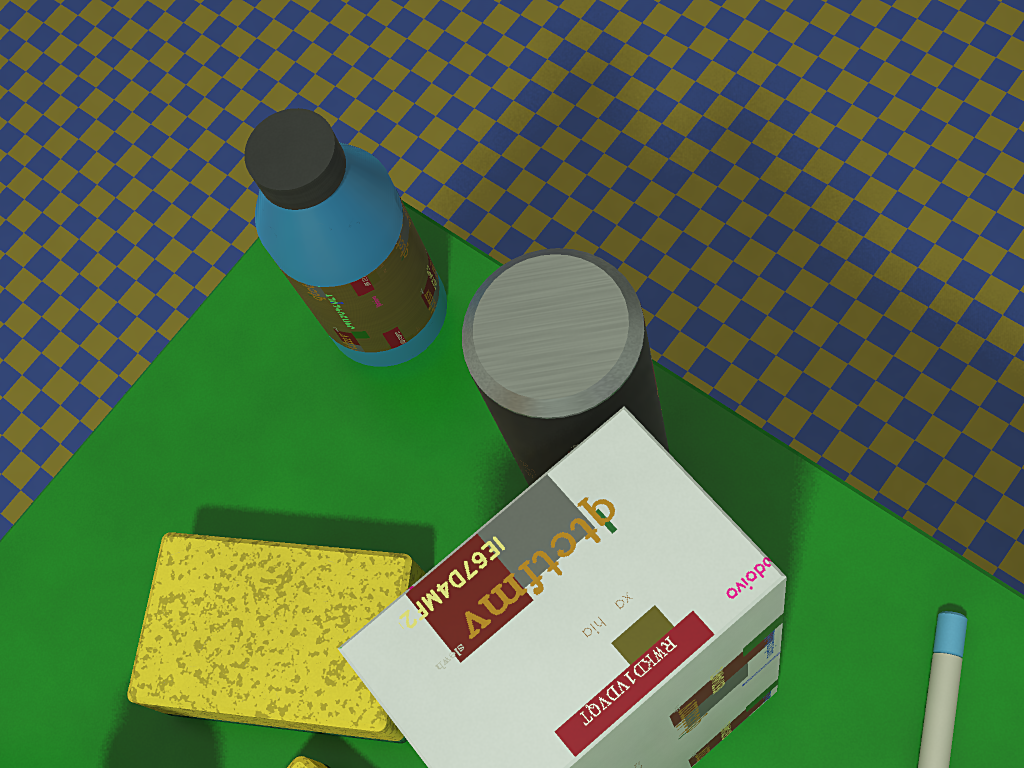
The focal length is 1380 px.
the bottle_width ... 48 mm
line length the box at (584, 623) to the sponge at (265, 633) ... 188 mm
distance camera to the box at (584, 623) ... 320 mm
